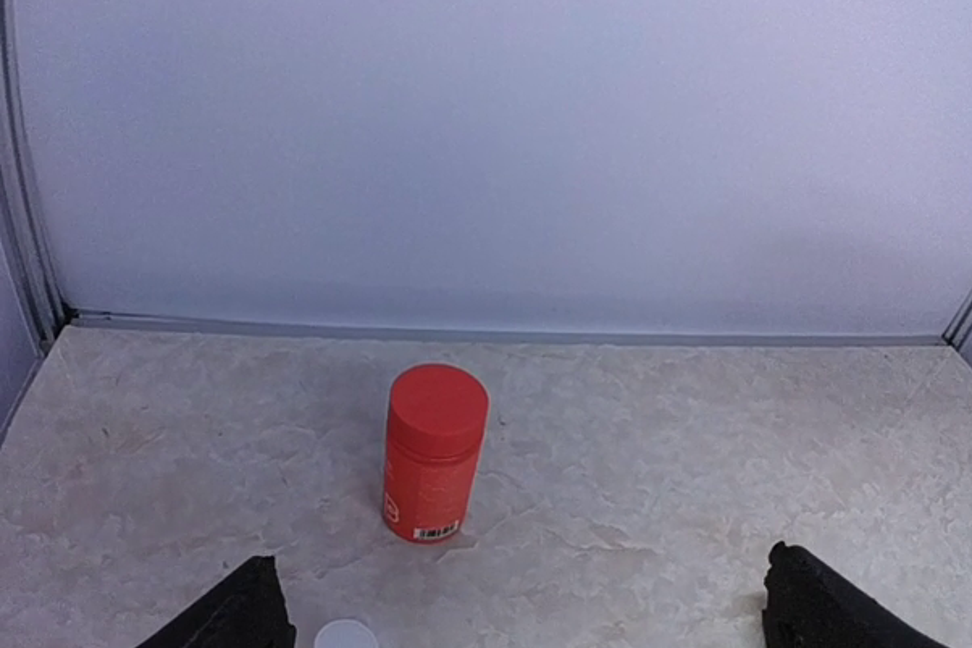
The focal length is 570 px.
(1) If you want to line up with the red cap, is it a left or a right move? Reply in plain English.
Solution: To bring the tool in line with the red cap, nudge it left.
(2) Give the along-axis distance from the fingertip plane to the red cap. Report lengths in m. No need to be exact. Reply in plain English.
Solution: To be level with the red cap, the gripper must still advance 0.17 m.
